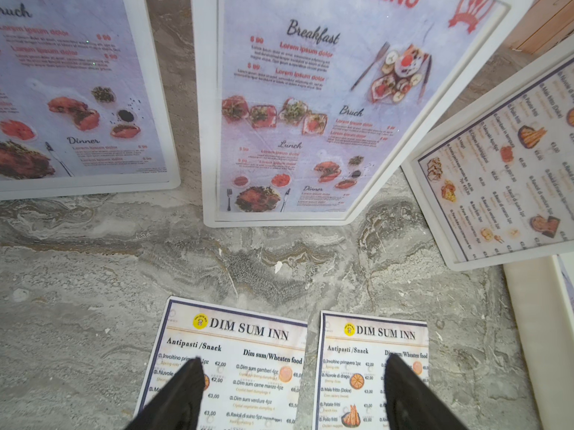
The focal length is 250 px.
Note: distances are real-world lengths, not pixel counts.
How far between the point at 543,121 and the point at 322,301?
0.267 m

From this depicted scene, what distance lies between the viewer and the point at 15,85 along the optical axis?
0.153 meters

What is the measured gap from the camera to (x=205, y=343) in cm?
22.9

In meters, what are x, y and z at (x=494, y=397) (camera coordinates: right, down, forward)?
(0.256, 0.211, 0.295)

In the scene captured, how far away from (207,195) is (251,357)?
14.7 centimetres

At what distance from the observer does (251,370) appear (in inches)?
9.15

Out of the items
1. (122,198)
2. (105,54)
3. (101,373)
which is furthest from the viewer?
(122,198)

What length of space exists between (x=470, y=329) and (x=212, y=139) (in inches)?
14.47

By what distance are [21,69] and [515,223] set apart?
421mm

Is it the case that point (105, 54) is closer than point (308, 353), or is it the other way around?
point (105, 54)

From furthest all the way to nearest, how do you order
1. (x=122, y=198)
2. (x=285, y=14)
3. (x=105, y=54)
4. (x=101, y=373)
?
(x=122, y=198), (x=101, y=373), (x=105, y=54), (x=285, y=14)

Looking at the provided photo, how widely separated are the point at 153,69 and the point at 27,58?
2.40 inches

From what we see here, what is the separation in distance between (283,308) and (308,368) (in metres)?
0.060

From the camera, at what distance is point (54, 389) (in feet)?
0.639

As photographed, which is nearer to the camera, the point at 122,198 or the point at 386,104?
the point at 386,104

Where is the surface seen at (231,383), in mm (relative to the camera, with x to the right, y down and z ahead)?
(-51, 144, 226)

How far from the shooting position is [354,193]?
9.74 inches

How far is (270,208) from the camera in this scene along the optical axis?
246 mm

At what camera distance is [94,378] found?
202mm

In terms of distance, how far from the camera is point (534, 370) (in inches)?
11.95

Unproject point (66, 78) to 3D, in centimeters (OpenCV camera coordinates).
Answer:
(-13.1, -7.6, 15.6)

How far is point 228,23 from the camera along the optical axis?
0.118 metres

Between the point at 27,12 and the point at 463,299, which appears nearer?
the point at 27,12
